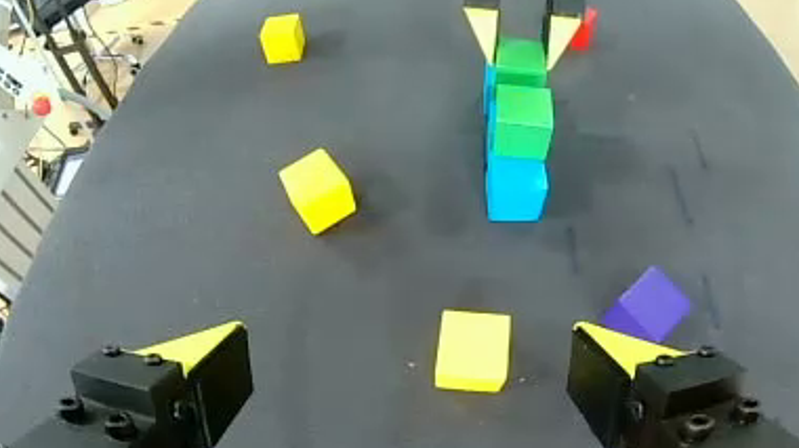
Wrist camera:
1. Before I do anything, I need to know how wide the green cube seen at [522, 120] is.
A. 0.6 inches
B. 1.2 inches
B.
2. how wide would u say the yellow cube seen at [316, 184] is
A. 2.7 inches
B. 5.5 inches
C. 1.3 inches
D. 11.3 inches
C.
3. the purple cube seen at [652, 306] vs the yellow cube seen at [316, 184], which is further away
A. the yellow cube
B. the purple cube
A.
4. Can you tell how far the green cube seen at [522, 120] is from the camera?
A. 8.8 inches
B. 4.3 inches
A.
